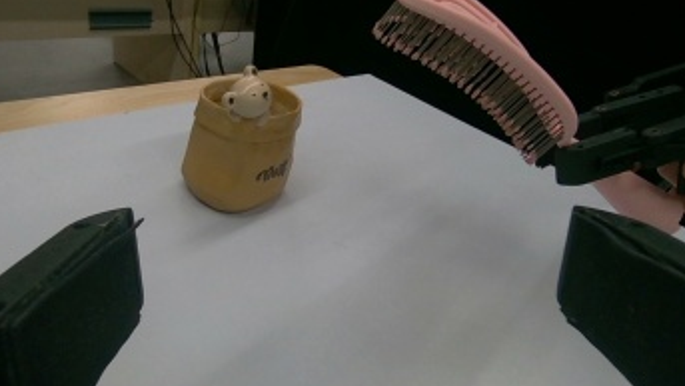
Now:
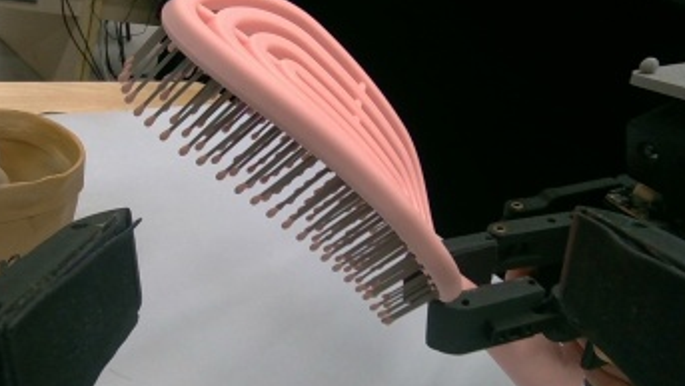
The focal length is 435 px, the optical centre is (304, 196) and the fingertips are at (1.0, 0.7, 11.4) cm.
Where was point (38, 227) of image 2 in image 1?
[283, 147]
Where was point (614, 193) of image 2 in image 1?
out of view
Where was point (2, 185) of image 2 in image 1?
[271, 116]
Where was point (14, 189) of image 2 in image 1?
[276, 119]
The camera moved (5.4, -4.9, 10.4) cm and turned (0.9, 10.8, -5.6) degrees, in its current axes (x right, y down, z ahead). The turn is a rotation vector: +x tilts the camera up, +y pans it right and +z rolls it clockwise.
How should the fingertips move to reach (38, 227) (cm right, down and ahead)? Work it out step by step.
Match in image 1: (283, 147)
Lens distortion: small
Without the rotation = (283, 147) rotated by (-0.9, -10.8, 5.6) degrees = (204, 147)
Parallax in x = 204 - 38 = 166 px
Pixels from centre = 204 - 304 = -100 px
Depth = (focal length * move right - pixels from centre * move ahead) / parallax = (435 * 5.4 - (-100) * 10.4) / 166 = (2349 - (-1040)) / 166 = 3389 / 166 = 20.4 cm
Right of the camera = (x - centre x) * depth / focal length = (38 - 304) * 20.4 / 435 = -12.5 cm
Down from the camera = (y - centre y) * depth / focal length = (227 - 196) * 20.4 / 435 = 1.5 cm
Offset = (right, down, depth) - fingertips = (-12.5, 1.5, 20.4) - (1.0, 0.7, 11.4) = (-13.5, 0.8, 9.0) cm
Between the fingers? no
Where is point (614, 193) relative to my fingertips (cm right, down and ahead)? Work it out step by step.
Match in image 1: out of view, so can't triangulate
Depth ~ 18.3 cm
Right of the camera ~ 13.2 cm
Down from the camera ~ -0.1 cm
Offset = (right, down, depth) - fingertips = (13.2, -0.1, 18.3) - (1.0, 0.7, 11.4) = (12.2, -0.8, 6.9) cm
Between the fingers? no
